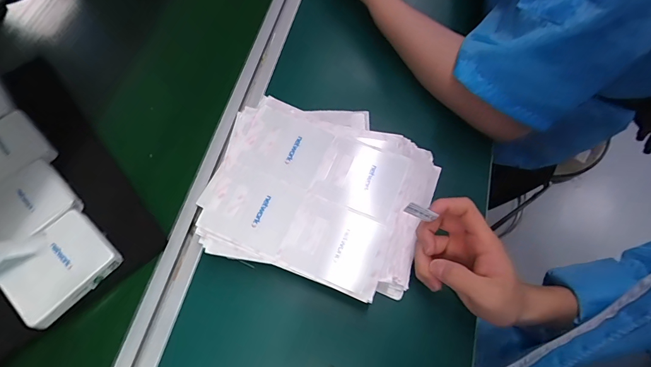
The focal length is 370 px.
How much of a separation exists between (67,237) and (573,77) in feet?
1.760

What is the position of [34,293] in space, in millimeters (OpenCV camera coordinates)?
(-286, 108, 357)

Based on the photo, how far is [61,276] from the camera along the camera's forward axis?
0.365 meters

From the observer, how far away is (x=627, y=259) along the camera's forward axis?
1.272ft

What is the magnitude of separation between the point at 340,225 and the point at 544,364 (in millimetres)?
205

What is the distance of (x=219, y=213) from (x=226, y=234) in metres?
0.025

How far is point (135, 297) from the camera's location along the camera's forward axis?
411 millimetres

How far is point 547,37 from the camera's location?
1.086ft

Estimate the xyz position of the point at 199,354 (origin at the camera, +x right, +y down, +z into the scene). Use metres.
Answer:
(-0.140, 0.189, 0.405)

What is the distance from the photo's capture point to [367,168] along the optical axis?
401 mm

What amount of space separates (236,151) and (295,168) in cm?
7.0

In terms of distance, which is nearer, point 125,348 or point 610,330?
point 610,330

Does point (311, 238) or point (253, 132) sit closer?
point (311, 238)

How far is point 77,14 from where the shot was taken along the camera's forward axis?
0.636 metres

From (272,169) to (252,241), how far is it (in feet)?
0.269

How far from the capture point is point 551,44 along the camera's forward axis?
0.330 meters

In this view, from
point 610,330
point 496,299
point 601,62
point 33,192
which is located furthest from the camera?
point 33,192

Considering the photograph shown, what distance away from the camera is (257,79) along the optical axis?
19.80 inches

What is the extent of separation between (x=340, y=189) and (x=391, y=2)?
24.7 cm

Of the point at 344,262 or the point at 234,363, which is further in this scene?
the point at 234,363

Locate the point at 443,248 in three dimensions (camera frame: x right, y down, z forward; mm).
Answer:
(116, 64, 360)

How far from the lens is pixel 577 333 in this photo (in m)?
0.279

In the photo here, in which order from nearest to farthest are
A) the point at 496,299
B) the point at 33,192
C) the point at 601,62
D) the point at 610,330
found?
the point at 610,330 → the point at 496,299 → the point at 601,62 → the point at 33,192
